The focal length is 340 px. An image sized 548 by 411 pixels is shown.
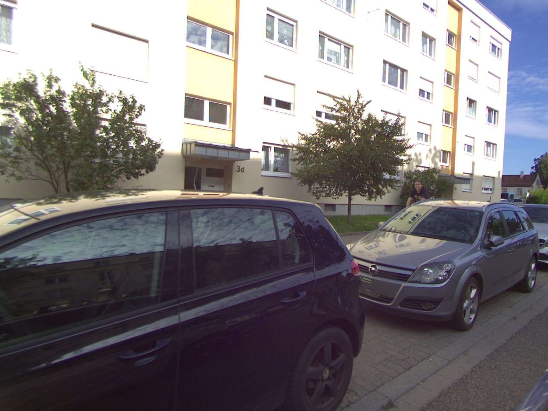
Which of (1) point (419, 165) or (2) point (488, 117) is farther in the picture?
(2) point (488, 117)

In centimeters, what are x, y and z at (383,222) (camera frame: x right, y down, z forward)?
(182, 27, 555)

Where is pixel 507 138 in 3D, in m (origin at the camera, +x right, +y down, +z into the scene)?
(20.54, -5.69, 29.23)

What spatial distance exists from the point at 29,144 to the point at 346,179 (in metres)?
9.58

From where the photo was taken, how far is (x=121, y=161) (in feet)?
30.2

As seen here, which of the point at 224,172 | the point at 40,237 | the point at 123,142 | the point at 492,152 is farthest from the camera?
the point at 492,152

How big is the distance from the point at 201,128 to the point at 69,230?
12.2 metres

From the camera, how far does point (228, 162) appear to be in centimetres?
1397

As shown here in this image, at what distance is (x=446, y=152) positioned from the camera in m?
25.0

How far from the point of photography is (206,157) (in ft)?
43.9

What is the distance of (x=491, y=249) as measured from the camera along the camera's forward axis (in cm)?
430

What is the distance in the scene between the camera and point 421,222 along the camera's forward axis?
601cm

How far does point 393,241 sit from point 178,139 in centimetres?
976

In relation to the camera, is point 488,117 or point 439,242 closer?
point 439,242

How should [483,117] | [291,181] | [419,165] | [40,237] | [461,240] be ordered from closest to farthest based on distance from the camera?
[40,237] → [461,240] → [291,181] → [419,165] → [483,117]

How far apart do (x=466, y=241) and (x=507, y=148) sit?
31.3 m

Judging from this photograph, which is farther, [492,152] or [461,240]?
[492,152]

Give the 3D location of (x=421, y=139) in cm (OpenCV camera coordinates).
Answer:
(960, -414, 2177)

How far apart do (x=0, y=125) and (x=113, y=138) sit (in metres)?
3.23

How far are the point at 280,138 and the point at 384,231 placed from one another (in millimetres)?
10614

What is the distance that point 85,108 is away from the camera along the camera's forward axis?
8226 mm

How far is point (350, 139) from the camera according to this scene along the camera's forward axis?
12399mm

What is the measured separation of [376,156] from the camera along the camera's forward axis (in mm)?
11541
